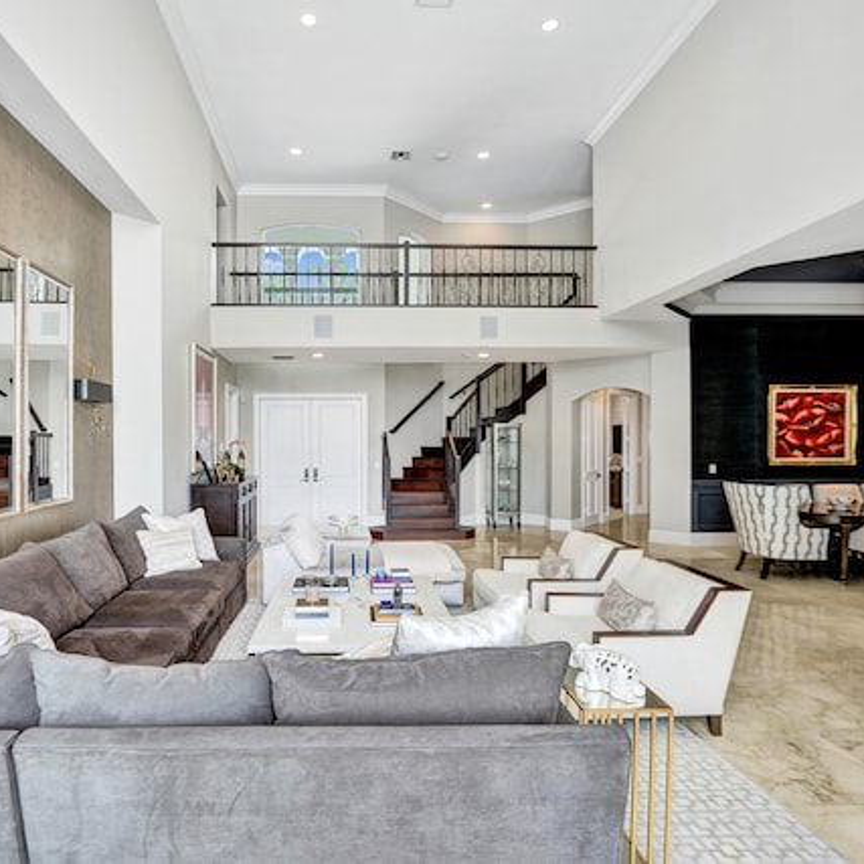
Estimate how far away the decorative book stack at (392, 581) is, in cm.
448.8
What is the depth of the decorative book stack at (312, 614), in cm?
390.0
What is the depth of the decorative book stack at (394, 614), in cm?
391.6
